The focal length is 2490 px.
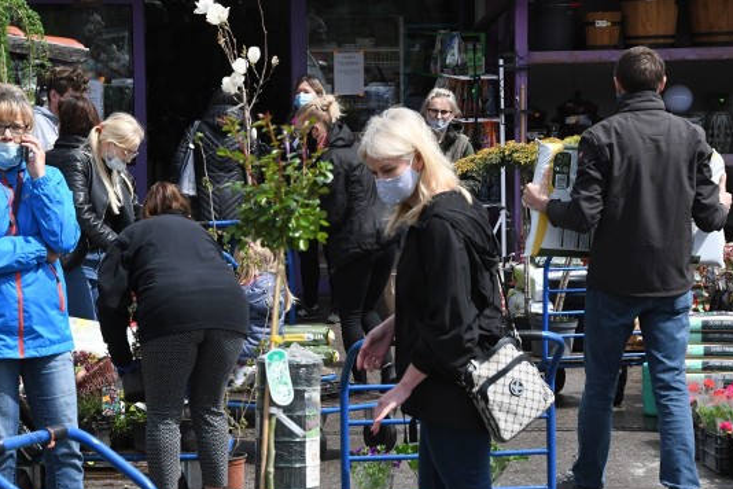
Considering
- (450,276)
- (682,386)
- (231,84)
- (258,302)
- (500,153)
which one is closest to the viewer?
(450,276)

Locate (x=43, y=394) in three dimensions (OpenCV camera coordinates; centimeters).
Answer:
(-125, 58, 960)

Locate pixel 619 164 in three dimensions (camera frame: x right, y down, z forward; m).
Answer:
(1.11, -0.35, 10.98)

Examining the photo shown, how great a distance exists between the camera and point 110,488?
12.4 meters

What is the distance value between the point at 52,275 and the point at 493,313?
7.30ft

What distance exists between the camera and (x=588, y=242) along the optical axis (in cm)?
1191

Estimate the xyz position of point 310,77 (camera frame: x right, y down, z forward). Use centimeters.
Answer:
(-39, -117, 1750)

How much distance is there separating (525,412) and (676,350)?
3.11m

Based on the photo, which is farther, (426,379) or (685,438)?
(685,438)

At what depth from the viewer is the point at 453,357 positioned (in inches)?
310

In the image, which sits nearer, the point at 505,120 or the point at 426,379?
the point at 426,379

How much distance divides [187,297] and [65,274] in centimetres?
243

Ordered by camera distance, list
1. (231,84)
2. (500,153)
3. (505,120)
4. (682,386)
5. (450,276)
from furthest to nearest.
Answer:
(505,120), (500,153), (682,386), (231,84), (450,276)

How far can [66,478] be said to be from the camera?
9.72 metres

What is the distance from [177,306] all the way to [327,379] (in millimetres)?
3685

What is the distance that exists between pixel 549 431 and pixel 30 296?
212cm

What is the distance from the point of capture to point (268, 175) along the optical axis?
7.85 metres

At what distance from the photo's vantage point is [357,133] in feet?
72.8

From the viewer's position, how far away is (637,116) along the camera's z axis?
11138mm

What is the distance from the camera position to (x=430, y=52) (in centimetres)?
2291

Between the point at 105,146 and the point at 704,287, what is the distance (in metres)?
5.51

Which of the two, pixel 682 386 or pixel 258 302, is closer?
pixel 682 386

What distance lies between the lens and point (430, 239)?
791cm
